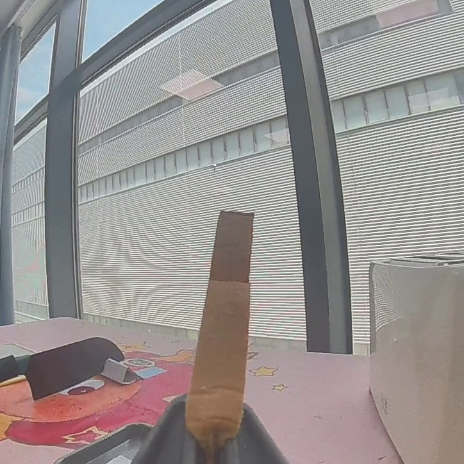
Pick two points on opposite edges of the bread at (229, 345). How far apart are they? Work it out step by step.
Actual size ≈ 1.3 cm
Edges: (197, 342), (248, 348)
Apparent size = √((248 - 197)² + (348 - 342)²) = 51 px
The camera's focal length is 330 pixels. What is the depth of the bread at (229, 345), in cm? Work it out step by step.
Distance from the camera = focal length × actual size / apparent size = 330 × 1.3 / 51 = 8.4 cm
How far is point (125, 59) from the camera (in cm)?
153.0
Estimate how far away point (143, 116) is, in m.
1.415
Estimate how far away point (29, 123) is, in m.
2.142
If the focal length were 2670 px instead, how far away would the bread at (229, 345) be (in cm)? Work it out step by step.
Distance from the camera = focal length × actual size / apparent size = 2670 × 1.3 / 51 = 68.1 cm
